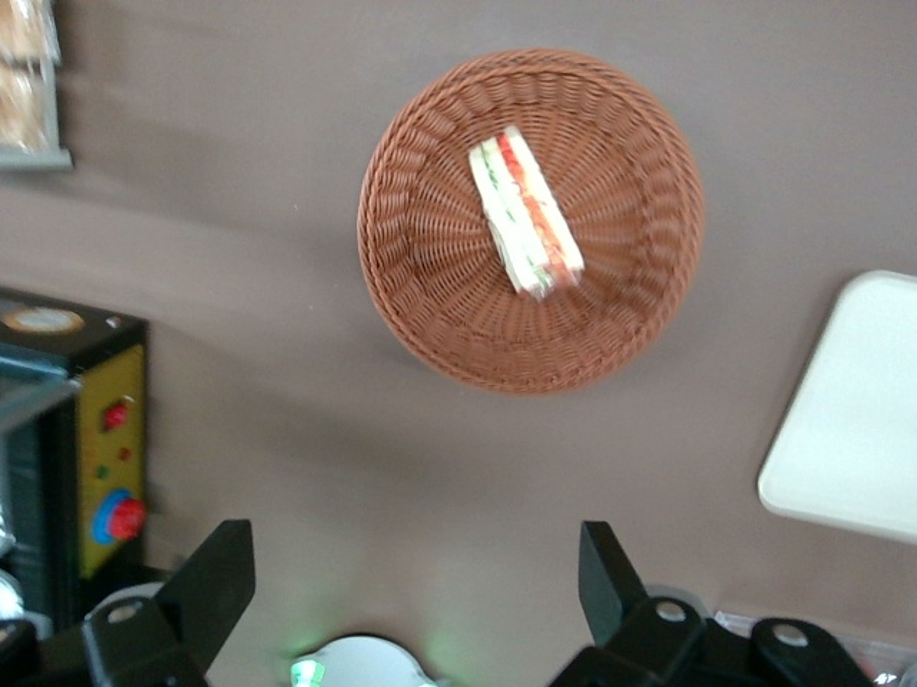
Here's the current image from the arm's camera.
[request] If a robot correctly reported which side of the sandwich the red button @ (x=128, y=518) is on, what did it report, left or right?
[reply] left
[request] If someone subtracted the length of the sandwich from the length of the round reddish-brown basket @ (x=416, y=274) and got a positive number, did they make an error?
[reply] no
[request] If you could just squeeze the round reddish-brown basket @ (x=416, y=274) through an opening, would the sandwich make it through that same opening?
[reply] yes
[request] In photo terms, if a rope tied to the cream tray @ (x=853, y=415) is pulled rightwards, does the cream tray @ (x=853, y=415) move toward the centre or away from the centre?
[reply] away from the centre
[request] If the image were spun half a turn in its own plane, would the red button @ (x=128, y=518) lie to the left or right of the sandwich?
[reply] right
